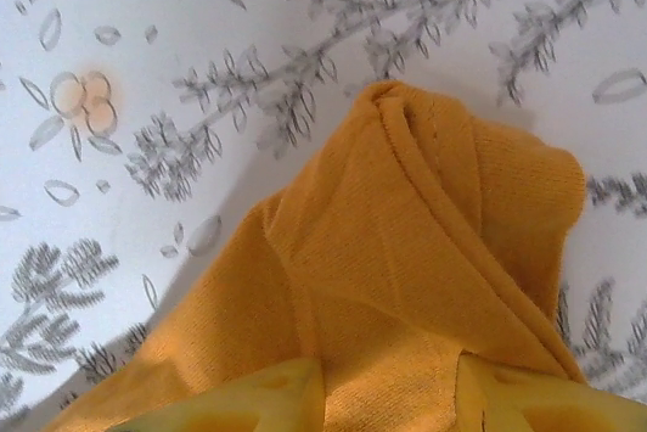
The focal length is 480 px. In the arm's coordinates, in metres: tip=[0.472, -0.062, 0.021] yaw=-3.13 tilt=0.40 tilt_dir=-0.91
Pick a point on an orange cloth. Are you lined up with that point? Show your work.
Orange cloth: pixel (409, 251)
Spot straight below the gripper: (393, 374)
Error right in the picture ≈ 0.004 m
Error up in the picture ≈ 0.026 m
Picture right, in the arm's axes = (cos(yaw), sin(yaw)) = (cos(-3.13), sin(-3.13)) = (-1.000, -0.012)
Picture up, in the arm's axes = (-sin(yaw), cos(yaw)) = (0.012, -1.000)
Move = error right × picture right + error up × picture up = 0.004 × (-1.000, -0.012) + 0.026 × (0.012, -1.000) = (-0.004, -0.026) m
New position = tip + move = (0.472, -0.062) + (-0.004, -0.026) = (0.468, -0.088) m
Length of the move = √((-0.004)² + (-0.026)²) = 0.026 m
Lined up (within 0.02 m)? 0.026 ≥ 0.02, so no
